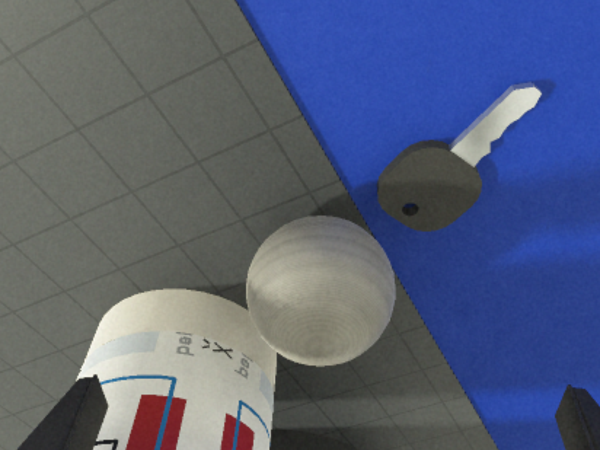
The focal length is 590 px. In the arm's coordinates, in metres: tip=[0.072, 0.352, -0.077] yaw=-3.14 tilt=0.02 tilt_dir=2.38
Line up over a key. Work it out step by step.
Key: pixel (447, 166)
Spot straight below the gripper: (330, 356)
Offset right in the image ~ 0.026 m
Offset up in the image ~ 0.027 m
Image right, in the arm's axes = (cos(yaw), sin(yaw)) = (cos(-3.14), sin(-3.14)) = (-1.000, -0.002)
Image up, in the arm's axes = (-sin(yaw), cos(yaw)) = (0.002, -1.000)
Move = offset right * image right + offset up * image up = 0.026 * (-1.000, -0.002) + 0.027 * (0.002, -1.000) = (-0.026, -0.027) m
Target = tip + move = (0.072, 0.352) + (-0.026, -0.027) = (0.046, 0.325) m
Distance to move = sqrt((-0.026)**2 + (-0.027)**2) = 0.037 m
Lined up before the move (within 0.02 m)? 0.037 >= 0.02, so no
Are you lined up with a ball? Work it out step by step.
Ball: pixel (321, 290)
Spot straight below the gripper: (330, 356)
Offset right in the image ~ -0.003 m
Offset up in the image ~ 0.015 m
Image right, in the arm's axes = (cos(yaw), sin(yaw)) = (cos(-3.14), sin(-3.14)) = (-1.000, -0.002)
Image up, in the arm's axes = (-sin(yaw), cos(yaw)) = (0.002, -1.000)
Move = offset right * image right + offset up * image up = -0.003 * (-1.000, -0.002) + 0.015 * (0.002, -1.000) = (0.003, -0.015) m
Target = tip + move = (0.072, 0.352) + (0.003, -0.015) = (0.075, 0.337) m
Distance to move = sqrt(0.003**2 + (-0.015)**2) = 0.015 m
Lined up (within 0.02 m)? 0.015 < 0.02, so yes
